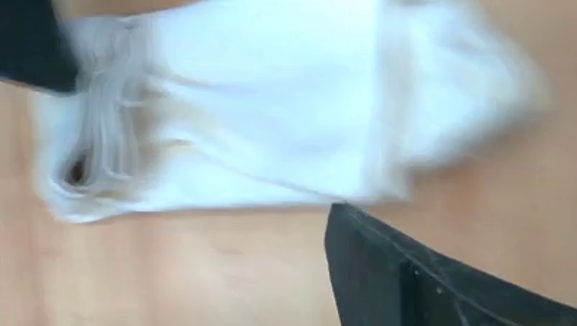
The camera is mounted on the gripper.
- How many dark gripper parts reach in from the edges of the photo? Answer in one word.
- Two
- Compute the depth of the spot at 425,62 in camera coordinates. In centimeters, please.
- 26.1 cm from the camera.
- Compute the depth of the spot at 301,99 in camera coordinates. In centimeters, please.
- The camera is 27.0 cm from the spot at 301,99.
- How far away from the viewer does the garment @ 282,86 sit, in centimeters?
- Around 27.3 cm.
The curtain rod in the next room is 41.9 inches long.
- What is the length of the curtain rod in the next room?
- The curtain rod in the next room is 41.9 inches long.
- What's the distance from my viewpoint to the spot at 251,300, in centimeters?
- 28.0 cm from the camera.
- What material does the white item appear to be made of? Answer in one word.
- Fabric
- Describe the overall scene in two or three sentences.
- A blurry white item that looks like folded fabric lies across a light brown, wood-toned surface. Dark gripper parts reach in from the upper left and the lower right. The picture is soft, as if there was movement when it was taken.
